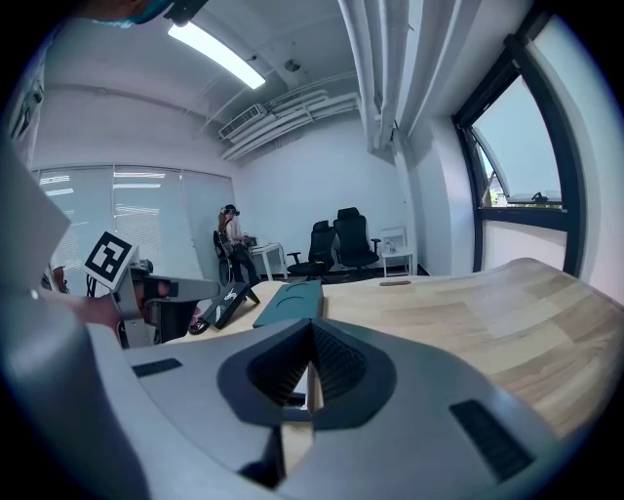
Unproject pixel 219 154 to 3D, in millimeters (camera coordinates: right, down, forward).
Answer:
(-2019, -2007, 2568)

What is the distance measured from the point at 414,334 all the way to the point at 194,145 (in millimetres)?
3757

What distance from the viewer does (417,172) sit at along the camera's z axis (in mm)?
1564

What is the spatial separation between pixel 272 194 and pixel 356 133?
6.237ft

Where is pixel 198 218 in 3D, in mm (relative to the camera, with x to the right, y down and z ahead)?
(-2061, -521, 2232)

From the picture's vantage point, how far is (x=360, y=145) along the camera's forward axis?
207.8 centimetres

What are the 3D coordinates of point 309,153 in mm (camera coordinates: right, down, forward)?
(-60, -1685, 2392)

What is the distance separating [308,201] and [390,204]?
1.378 meters

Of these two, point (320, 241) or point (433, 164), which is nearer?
point (433, 164)

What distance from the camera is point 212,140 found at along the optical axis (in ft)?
7.737

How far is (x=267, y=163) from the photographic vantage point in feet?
8.897

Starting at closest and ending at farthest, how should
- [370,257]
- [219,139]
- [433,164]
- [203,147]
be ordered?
[433,164] < [370,257] < [203,147] < [219,139]

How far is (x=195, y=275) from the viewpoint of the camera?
211.7 centimetres

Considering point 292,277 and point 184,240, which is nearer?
point 184,240

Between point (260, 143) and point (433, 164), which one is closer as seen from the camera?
point (433, 164)

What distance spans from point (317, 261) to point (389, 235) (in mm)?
1192

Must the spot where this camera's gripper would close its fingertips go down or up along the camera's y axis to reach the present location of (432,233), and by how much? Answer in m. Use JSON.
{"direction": "up", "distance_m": 0.214}

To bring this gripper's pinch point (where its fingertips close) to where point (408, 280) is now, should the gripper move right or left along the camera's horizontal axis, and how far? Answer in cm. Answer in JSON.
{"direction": "right", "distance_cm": 37.1}

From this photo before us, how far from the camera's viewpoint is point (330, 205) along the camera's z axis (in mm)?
2436

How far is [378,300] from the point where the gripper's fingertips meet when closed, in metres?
0.405

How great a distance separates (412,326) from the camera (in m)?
0.281

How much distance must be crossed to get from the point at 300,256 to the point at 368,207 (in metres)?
1.498

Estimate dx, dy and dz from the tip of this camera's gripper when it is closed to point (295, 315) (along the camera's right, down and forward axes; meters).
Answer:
(-0.033, 0.108, 0.218)

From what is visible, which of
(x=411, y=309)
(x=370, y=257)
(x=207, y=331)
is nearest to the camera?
(x=411, y=309)

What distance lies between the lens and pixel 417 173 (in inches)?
61.71

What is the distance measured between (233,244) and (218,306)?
181.8 centimetres

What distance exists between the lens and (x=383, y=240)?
187.6 cm
